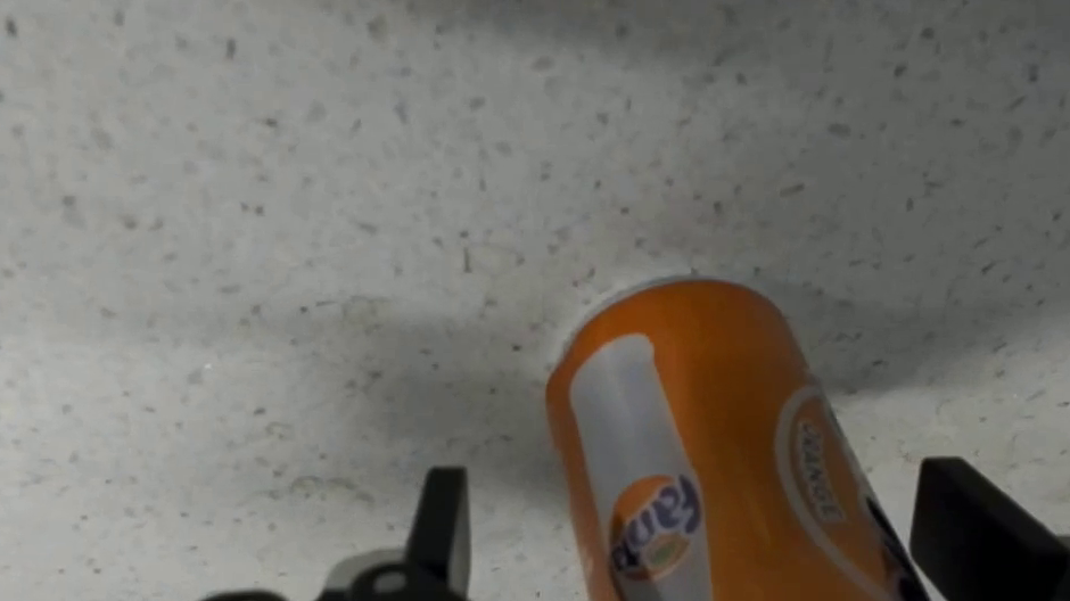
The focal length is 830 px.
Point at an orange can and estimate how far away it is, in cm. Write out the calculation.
Location: (709, 454)
Endpoints: (588, 595), (855, 459)
Apparent size = √((855 − 588)² + (595 − 459)²) = 300 px
Actual size ≈ 5.5 cm
Depth = focal length × actual size / apparent size = 830 × 5.5 / 300 = 15.2 cm
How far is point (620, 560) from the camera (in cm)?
15.0
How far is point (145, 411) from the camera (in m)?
0.183
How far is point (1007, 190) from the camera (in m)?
0.171
